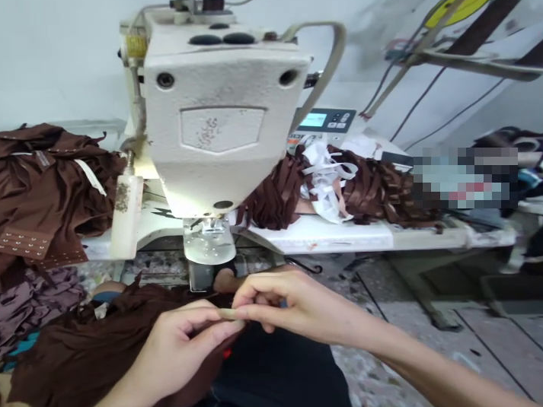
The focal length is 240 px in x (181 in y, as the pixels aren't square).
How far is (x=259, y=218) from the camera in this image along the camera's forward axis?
19.73 inches

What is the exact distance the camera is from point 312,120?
0.671 metres

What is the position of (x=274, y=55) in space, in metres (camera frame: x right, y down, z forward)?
(0.001, -0.091, 0.118)

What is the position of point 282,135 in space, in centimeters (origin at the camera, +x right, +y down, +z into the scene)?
(0.6, -5.6, 15.9)

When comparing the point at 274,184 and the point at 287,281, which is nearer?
the point at 287,281

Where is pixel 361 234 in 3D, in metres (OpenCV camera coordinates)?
(0.163, 0.082, 0.566)

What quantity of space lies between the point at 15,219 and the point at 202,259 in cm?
29.8

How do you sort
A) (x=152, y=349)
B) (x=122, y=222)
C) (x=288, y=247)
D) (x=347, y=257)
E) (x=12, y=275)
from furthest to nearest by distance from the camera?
(x=347, y=257), (x=288, y=247), (x=12, y=275), (x=152, y=349), (x=122, y=222)

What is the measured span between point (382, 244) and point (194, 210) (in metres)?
0.461

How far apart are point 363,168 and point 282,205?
8.61 inches

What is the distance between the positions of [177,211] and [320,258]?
1.220 m

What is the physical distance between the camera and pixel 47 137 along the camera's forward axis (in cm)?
38.4

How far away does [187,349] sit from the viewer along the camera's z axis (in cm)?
23.9

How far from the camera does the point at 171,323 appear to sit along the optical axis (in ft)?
0.795

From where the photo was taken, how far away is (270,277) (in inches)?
10.99

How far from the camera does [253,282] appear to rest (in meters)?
0.278

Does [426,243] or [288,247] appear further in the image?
[426,243]

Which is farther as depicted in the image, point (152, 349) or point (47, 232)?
point (47, 232)

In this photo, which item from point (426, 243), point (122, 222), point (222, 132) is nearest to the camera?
point (222, 132)

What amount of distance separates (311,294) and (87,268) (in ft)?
3.928

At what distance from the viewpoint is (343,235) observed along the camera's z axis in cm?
55.0

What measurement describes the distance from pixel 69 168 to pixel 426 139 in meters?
1.261

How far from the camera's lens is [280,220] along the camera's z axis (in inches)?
19.61
